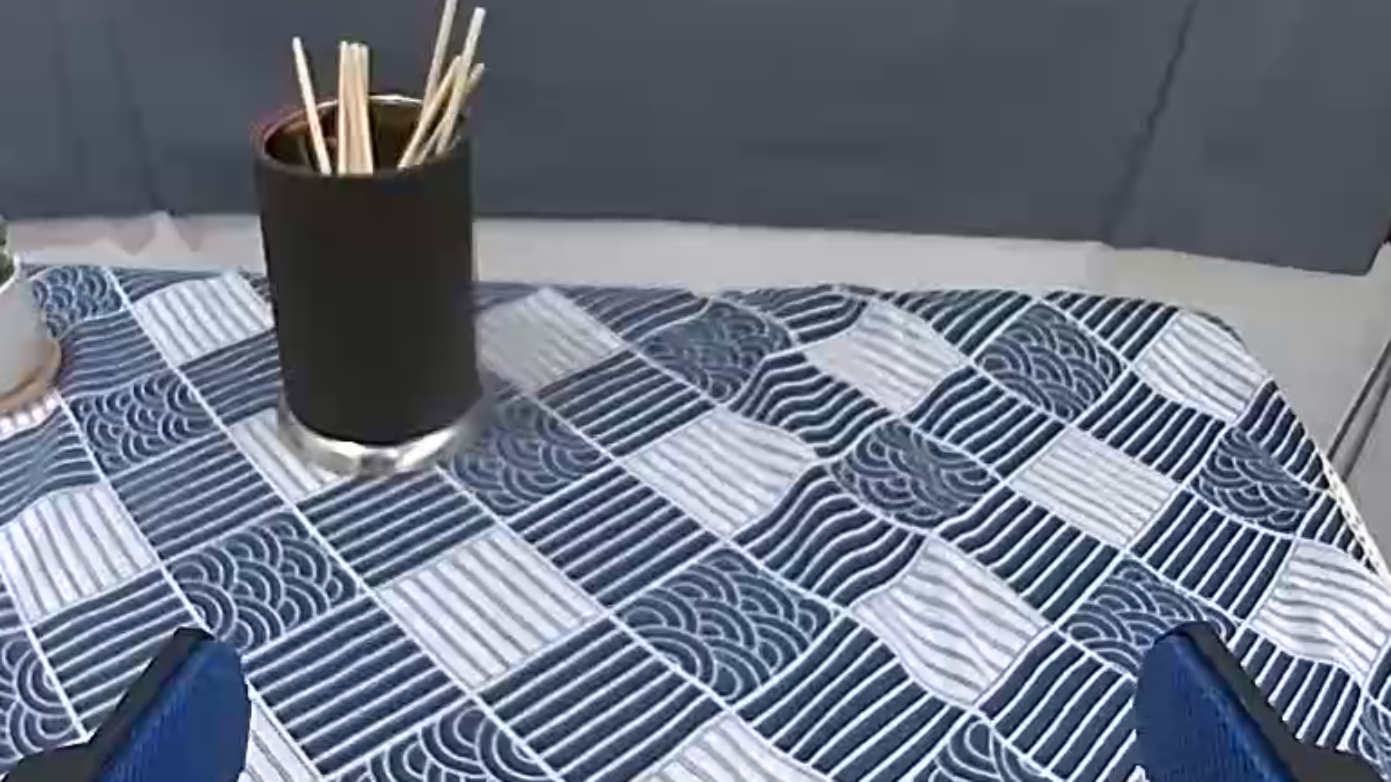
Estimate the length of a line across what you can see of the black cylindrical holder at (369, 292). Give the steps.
Real size ≈ 9.8 cm
Edge pixels: (270, 296), (471, 286)
Apparent size = √((471 - 270)² + (296 - 286)²) = 201 px
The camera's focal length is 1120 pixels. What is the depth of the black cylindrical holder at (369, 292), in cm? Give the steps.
Distance from the camera = focal length × real size / apparent size = 1120 × 9.8 / 201 = 54.6 cm
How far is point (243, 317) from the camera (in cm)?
65.1
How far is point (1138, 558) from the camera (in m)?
0.522
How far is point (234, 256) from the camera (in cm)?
76.1
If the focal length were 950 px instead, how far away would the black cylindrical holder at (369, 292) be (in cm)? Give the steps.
Distance from the camera = focal length × real size / apparent size = 950 × 9.8 / 201 = 46.3 cm
